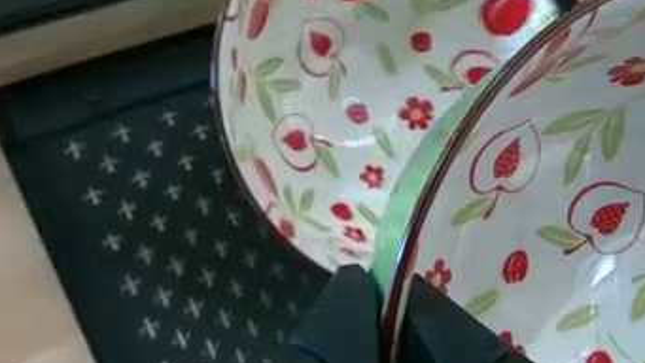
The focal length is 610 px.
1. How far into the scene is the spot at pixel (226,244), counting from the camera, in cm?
21.7 cm
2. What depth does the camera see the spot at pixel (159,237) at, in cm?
20.8 cm
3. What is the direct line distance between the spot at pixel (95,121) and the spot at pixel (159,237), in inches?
1.7 in
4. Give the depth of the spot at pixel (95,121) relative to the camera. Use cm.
20.1 cm
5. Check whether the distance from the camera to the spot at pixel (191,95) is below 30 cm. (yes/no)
yes
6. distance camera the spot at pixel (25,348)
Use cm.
19.4 cm
